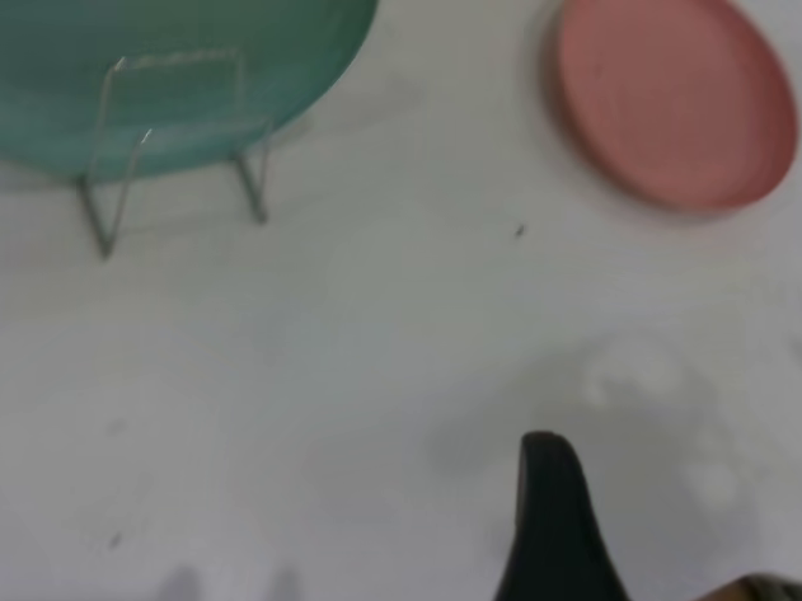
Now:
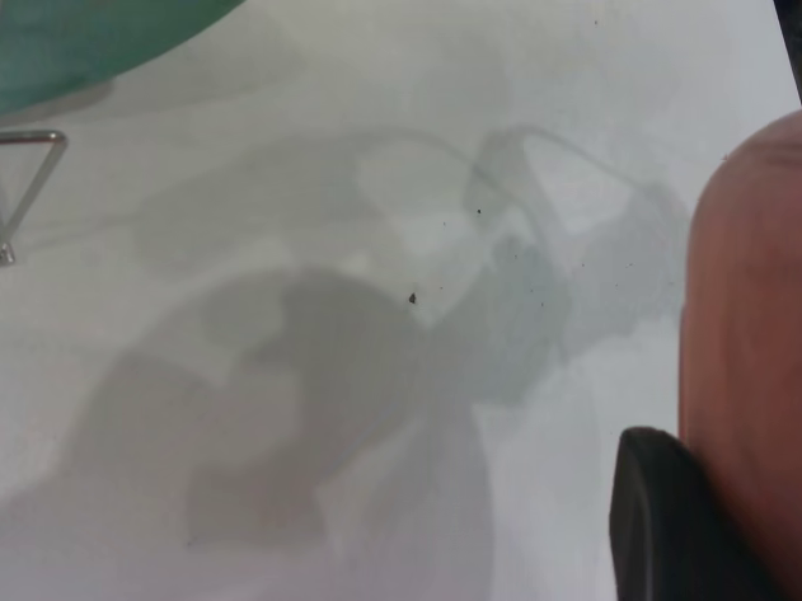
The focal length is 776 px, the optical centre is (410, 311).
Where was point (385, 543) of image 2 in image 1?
[514, 398]
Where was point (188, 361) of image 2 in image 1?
[371, 282]
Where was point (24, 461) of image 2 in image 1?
[286, 333]
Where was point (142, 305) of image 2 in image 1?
[342, 252]
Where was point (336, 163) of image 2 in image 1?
[459, 160]
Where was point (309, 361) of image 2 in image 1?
[449, 282]
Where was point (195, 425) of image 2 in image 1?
[378, 318]
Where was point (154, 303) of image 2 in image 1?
[348, 250]
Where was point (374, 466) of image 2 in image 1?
[502, 349]
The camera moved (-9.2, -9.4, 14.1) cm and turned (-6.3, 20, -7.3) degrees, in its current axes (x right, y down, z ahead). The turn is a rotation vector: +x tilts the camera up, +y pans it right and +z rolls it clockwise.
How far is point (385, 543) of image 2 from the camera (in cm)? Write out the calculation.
Same point in image 1: (514, 398)
Lens distortion: small
Without the rotation = (514, 398) rotated by (6.3, -20, 7.3) degrees = (234, 307)
Disparity in y = 307 - 543 = -236 px
Pixels from centre = 307 - 311 = -4 px
Depth = (focal length · move down - pixels from centre · move ahead) / disparity = (776 · (-9.4) - (-4) · 14.1) / (-236) = (-7294.4 - (-56.4)) / (-236) = -7238 / (-236) = 30.7 cm
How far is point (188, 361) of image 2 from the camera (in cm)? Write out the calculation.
Same point in image 1: (371, 282)
Lens distortion: small
Without the rotation = (371, 282) rotated by (6.3, -20, 7.3) degrees = (91, 165)
Disparity in y = 165 - 361 = -196 px
Pixels from centre = 165 - 311 = -146 px
Depth = (focal length · move down - pixels from centre · move ahead) / disparity = (776 · (-9.4) - (-146) · 14.1) / (-196) = (-7294.4 - (-2058.6)) / (-196) = -5235.8 / (-196) = 26.7 cm
